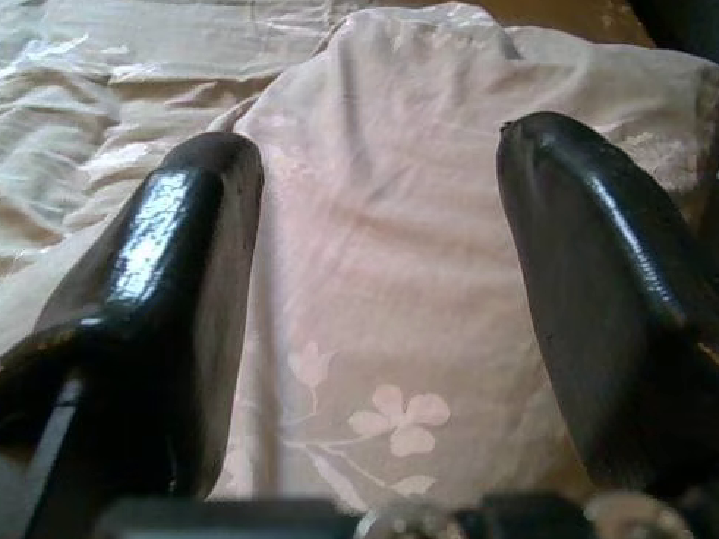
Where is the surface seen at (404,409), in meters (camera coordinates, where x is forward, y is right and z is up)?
(0.276, 0.021, -0.065)

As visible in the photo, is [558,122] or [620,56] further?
[620,56]

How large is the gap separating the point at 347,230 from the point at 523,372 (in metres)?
0.137

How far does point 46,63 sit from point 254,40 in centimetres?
23.6

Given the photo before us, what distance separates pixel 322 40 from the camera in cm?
69.6

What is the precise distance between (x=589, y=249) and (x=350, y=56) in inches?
18.49

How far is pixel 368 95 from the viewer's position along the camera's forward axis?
0.460 metres

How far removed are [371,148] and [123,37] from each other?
0.451 m

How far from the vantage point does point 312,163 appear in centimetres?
40.5

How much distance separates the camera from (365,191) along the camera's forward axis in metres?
0.385

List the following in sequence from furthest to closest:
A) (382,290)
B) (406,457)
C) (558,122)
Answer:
(382,290) → (406,457) → (558,122)

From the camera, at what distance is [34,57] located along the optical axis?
67.2cm

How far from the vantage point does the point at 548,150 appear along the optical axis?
0.079 meters

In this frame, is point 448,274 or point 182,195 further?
point 448,274

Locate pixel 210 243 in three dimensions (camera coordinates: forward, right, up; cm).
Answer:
(6.7, -1.7, 0.3)

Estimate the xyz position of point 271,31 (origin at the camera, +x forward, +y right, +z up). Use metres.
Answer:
(0.709, -0.108, 0.292)

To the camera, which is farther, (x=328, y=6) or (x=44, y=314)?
(x=328, y=6)

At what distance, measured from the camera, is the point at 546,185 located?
0.259ft

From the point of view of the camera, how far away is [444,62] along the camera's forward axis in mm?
480

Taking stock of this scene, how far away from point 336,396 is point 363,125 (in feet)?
0.739

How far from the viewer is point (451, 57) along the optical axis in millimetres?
483

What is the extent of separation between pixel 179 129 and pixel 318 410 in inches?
16.43

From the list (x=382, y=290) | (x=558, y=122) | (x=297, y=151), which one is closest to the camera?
(x=558, y=122)
